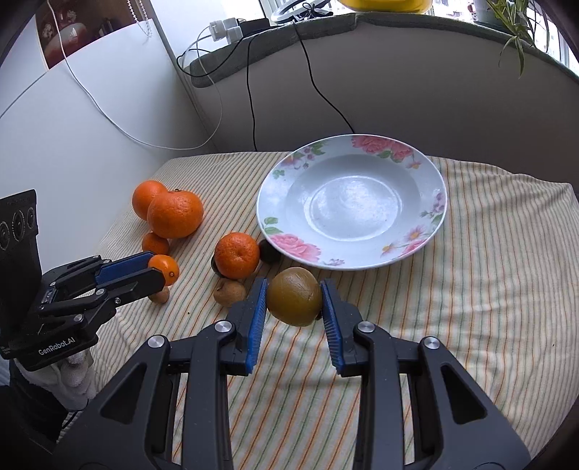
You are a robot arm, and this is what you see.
Question: In the real world, how wide is the yellow-green round fruit seen at (x=294, y=293), in cm?
Answer: 2.9 cm

Question: Depth reading at the yellow-green round fruit seen at (x=294, y=293), in cm?
Answer: 10.5 cm

Question: Give me the depth of the white floral plate seen at (x=356, y=201). Report lengths in cm.
Answer: 21.3 cm

